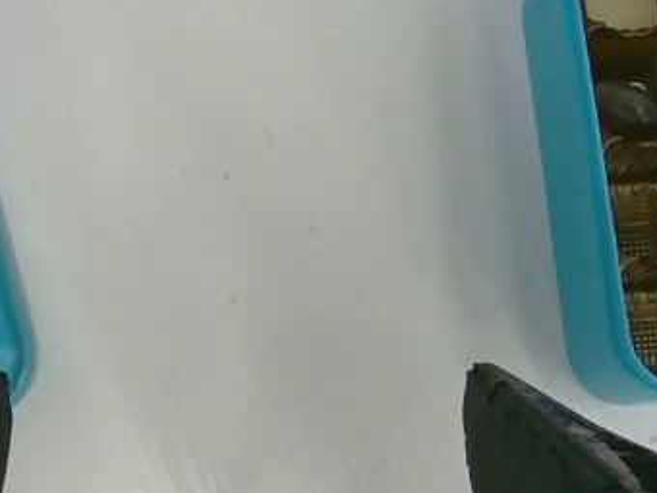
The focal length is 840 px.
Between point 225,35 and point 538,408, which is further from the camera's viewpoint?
point 225,35

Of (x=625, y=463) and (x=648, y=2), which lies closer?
(x=625, y=463)

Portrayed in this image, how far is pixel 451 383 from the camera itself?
0.332m

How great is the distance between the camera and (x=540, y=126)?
35.1 centimetres

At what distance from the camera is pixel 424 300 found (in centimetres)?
33.9

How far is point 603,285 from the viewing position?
0.287 m

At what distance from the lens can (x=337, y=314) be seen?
0.338m

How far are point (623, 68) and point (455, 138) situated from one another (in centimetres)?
6.8

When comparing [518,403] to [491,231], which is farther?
[491,231]

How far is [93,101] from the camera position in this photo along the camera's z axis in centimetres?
35.8

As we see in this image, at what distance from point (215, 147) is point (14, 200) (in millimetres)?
90

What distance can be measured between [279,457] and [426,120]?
0.150 meters

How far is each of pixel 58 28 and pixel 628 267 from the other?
25.9cm

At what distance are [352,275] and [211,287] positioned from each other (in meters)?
0.058

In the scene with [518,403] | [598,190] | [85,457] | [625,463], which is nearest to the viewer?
[625,463]

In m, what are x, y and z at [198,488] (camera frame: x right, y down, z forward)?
(-0.052, 0.095, 0.323)

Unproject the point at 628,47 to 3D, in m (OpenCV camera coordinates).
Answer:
(0.113, -0.075, 0.332)

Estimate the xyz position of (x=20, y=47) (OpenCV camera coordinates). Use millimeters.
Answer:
(-138, -89, 364)

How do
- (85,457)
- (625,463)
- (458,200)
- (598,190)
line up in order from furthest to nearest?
(458,200), (85,457), (598,190), (625,463)

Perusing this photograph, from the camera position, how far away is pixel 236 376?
33.3 centimetres

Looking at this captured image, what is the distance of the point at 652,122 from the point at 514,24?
72 mm

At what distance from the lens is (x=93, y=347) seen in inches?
13.20

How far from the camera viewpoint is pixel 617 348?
0.283 meters
